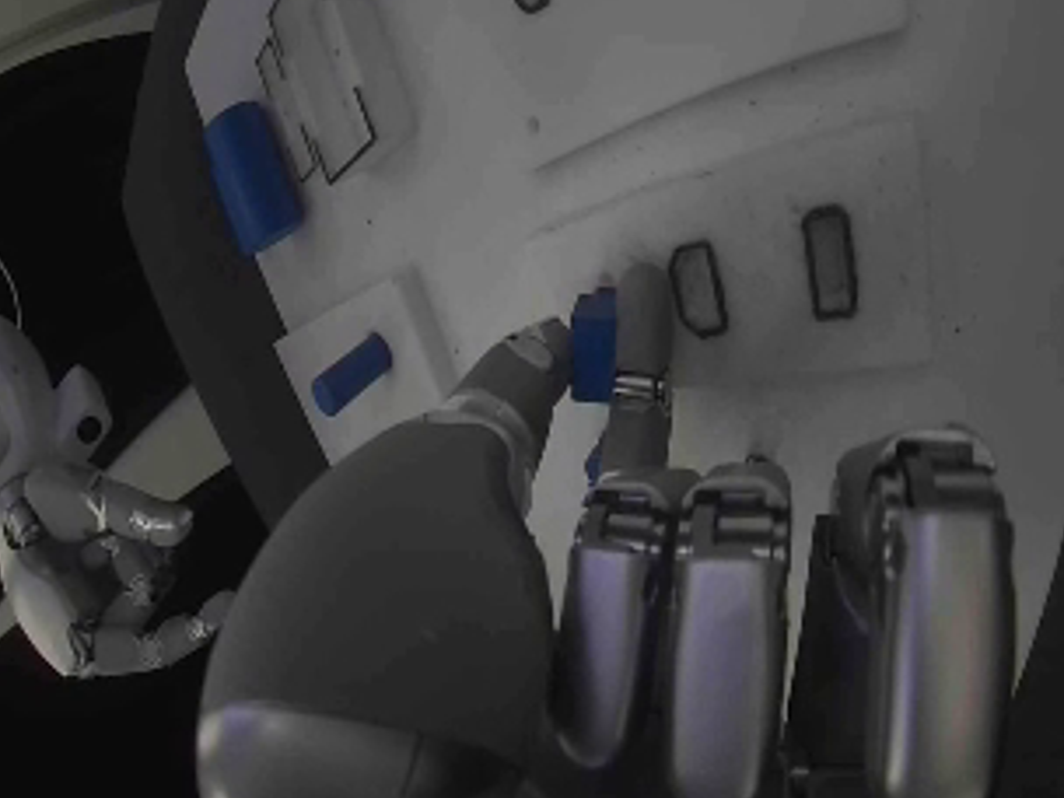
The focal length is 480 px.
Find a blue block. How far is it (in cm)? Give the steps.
Position in the image: (250, 166)
Edge pixels: (230, 111), (274, 243)
Size in the image = √((274 − 230)² + (243 − 111)²) = 139 px
Actual size ≈ 6.2 cm
Distance = focal length × actual size / size in the image = 480 × 6.2 / 139 = 21.4 cm
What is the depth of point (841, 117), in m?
0.095
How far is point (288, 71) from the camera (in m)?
0.168
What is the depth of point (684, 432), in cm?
16.7
